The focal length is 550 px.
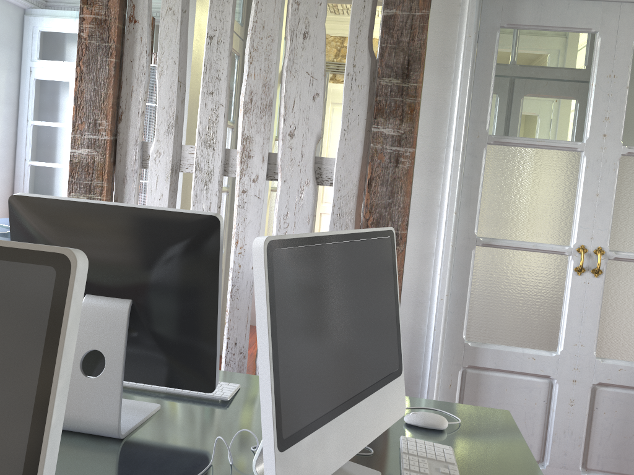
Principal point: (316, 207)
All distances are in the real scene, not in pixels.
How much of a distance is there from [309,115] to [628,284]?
1433 millimetres

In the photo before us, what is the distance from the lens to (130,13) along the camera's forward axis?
2.34 m

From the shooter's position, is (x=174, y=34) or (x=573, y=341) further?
(x=174, y=34)

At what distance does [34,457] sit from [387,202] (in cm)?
176

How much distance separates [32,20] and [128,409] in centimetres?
572

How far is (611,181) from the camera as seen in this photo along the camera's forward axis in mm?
2132

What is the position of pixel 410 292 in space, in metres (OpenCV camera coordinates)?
(0.38, 0.34, 2.20)

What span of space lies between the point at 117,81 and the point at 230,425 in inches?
65.1

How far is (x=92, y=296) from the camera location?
119 centimetres

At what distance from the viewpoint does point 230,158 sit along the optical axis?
2335 mm

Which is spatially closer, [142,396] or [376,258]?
[376,258]

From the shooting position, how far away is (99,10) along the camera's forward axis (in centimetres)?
231

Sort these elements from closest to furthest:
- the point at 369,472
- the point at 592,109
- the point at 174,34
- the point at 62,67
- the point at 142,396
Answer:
the point at 369,472, the point at 142,396, the point at 592,109, the point at 174,34, the point at 62,67

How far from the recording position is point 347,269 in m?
1.04

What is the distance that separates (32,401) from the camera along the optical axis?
56cm

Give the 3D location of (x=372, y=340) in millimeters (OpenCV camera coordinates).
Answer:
(112, 270, 1106)

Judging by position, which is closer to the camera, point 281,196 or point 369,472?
point 369,472

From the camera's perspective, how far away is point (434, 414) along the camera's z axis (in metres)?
1.34

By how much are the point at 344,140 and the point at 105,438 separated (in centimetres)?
146

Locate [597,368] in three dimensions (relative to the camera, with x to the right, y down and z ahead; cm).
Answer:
(111, 64, 217)

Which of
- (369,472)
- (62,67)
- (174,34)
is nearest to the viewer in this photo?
(369,472)

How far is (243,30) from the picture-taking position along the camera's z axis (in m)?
3.68

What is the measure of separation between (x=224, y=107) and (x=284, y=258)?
1561 millimetres
